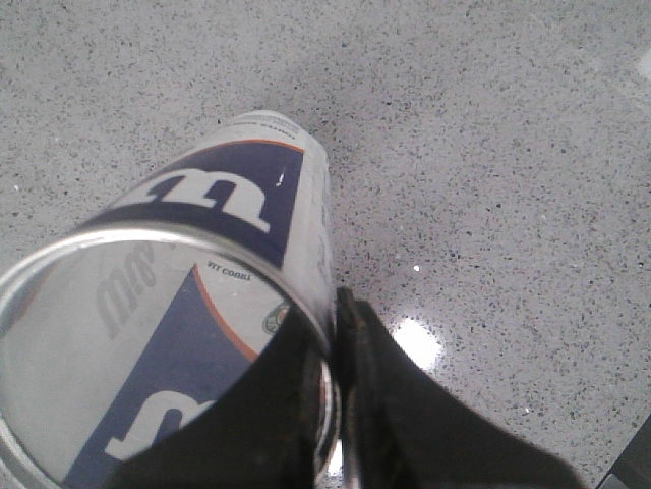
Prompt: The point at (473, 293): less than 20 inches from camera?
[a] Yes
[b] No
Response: [a] Yes

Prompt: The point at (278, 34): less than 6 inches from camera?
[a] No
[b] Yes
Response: [a] No

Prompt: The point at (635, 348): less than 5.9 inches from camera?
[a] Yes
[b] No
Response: [b] No

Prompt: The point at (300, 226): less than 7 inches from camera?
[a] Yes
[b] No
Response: [a] Yes

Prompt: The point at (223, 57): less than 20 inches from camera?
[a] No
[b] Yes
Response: [b] Yes

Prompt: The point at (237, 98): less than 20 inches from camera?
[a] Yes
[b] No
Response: [a] Yes

